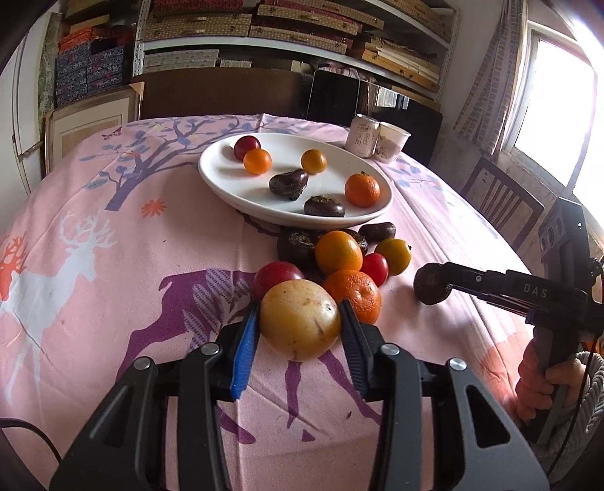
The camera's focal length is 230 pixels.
Say how far the red fruit near 275,274 is from the pink tablecloth near 113,302. 5.3 inches.
what depth is the yellow fruit near 299,319 at 3.9 inches.
What is the depth value of the red fruit near 275,274? 5.9 inches.
Tell me how far into the scene the pink tablecloth near 113,302 sits, measured from the camera. 5.3 inches.
Tell me the distance between the surface at 234,359 and the yellow fruit near 299,319. 1.4 inches.
When you look at this photo, can you tell me which of the two, the surface at 430,70 or the surface at 378,273, is positioned farther away from the camera that took it? The surface at 430,70.
Where along the depth axis is the surface at 126,135, counting from the camera? 14.7 inches.
